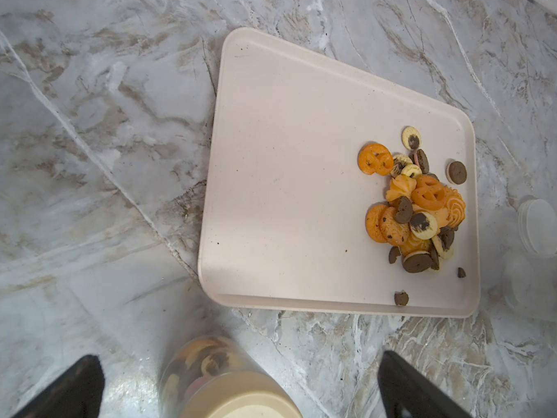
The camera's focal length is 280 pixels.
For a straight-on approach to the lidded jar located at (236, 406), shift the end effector 0 cm left and 7 cm down.
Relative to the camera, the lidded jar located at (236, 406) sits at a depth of 15 cm.
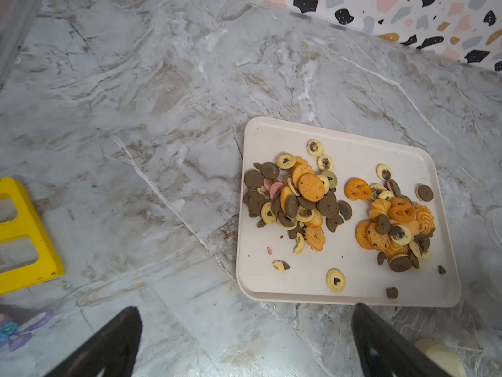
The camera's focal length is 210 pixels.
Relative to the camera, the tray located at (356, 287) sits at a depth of 32 cm.
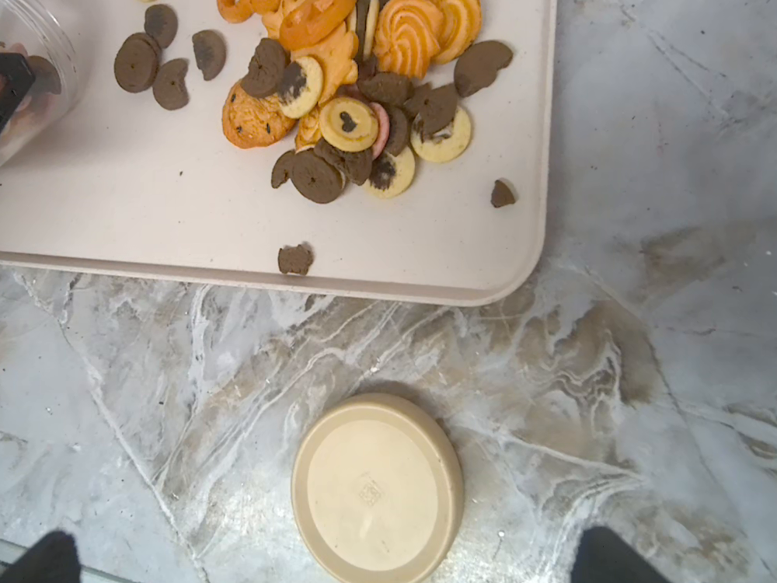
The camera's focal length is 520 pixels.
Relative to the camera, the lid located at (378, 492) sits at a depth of 25 cm.
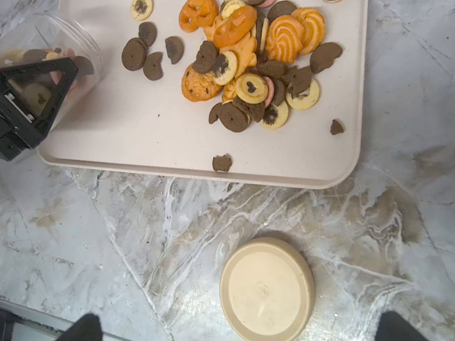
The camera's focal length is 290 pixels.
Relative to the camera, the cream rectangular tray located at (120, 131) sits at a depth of 34 cm.
